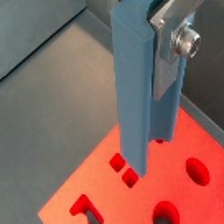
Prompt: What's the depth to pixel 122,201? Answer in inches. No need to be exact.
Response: Its depth is about 13 in.

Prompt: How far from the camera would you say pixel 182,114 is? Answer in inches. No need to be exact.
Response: The camera is 15 in from pixel 182,114.

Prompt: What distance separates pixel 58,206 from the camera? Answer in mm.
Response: It's about 339 mm away.

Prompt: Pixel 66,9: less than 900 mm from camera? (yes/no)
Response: Yes.

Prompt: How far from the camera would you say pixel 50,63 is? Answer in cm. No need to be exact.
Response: 51 cm.

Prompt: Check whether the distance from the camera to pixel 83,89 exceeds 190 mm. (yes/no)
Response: Yes.

